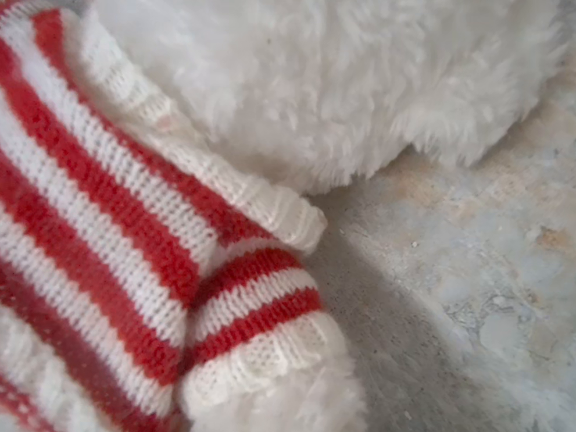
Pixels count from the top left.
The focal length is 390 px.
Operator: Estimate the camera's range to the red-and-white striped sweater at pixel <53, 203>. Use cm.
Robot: Roughly 9.7 cm.
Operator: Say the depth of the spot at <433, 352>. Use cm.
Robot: Roughly 12.0 cm.
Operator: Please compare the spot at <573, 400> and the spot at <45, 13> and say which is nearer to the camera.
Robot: The spot at <573, 400>.
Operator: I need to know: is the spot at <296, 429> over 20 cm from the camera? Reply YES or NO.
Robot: NO.
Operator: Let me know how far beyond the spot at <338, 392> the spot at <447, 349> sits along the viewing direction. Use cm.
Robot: Roughly 3.2 cm.
